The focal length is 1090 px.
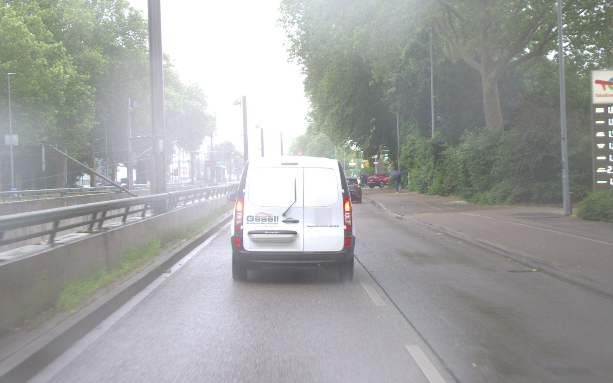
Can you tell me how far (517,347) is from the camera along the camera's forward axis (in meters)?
10.2

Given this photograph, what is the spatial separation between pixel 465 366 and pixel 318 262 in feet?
19.0

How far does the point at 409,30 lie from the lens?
59831mm

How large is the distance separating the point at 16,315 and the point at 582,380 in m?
4.79

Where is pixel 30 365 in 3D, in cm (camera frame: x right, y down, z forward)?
(-206, 133, 823)

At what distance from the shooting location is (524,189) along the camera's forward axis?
4429cm

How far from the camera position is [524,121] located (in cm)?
4473

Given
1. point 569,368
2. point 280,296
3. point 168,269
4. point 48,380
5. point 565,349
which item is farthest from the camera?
point 168,269

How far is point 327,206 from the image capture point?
14622 mm

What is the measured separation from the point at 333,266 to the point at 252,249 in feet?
3.65

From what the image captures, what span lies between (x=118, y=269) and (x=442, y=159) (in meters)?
53.0

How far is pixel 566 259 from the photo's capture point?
18.5 meters

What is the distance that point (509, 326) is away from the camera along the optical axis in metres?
11.4

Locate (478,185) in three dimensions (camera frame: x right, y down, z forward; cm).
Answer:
(813, -9, 5122)

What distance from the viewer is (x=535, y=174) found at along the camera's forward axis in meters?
43.7

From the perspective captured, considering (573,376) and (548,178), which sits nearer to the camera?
(573,376)

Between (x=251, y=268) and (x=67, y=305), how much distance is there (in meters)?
3.88

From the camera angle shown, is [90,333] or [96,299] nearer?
[90,333]

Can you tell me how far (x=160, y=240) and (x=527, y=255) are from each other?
6.55 meters

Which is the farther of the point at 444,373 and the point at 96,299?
the point at 96,299

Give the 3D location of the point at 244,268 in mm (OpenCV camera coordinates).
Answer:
(-808, 1073, 14633)

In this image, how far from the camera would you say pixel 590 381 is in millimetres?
8440

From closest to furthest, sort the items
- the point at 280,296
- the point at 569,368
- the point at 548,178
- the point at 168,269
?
the point at 569,368
the point at 280,296
the point at 168,269
the point at 548,178
